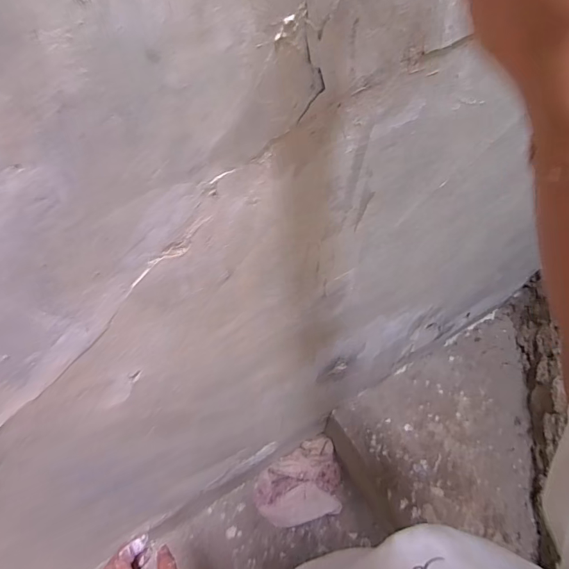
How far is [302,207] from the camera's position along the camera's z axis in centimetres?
44.2

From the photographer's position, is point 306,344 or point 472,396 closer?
point 306,344

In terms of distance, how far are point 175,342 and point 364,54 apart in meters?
0.356

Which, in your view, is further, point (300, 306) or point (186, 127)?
point (300, 306)

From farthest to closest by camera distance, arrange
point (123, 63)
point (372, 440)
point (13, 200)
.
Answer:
point (372, 440), point (13, 200), point (123, 63)

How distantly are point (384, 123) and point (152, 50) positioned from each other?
247mm

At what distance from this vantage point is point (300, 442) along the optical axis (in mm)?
1194

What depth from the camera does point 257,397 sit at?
2.544 feet

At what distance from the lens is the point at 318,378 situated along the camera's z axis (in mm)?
861

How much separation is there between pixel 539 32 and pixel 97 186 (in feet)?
0.903

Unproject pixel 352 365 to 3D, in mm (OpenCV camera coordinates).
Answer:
(147, 176, 892)

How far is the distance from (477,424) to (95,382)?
0.999m

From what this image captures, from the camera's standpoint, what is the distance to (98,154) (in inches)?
11.10

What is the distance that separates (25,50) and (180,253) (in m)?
0.201

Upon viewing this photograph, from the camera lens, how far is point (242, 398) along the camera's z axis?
29.60 inches

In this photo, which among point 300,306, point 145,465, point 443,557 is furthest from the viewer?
point 145,465

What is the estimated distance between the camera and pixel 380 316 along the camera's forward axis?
0.822 meters

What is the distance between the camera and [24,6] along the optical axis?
205mm

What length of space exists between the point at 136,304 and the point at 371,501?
2.959ft

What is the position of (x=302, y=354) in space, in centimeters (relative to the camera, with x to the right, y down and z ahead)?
(3.2, 12.7, 74.5)

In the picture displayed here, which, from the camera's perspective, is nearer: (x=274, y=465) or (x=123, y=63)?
(x=123, y=63)

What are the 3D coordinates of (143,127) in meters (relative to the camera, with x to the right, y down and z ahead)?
(-0.097, -0.108, 0.282)

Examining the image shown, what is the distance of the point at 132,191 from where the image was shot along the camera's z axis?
316 mm
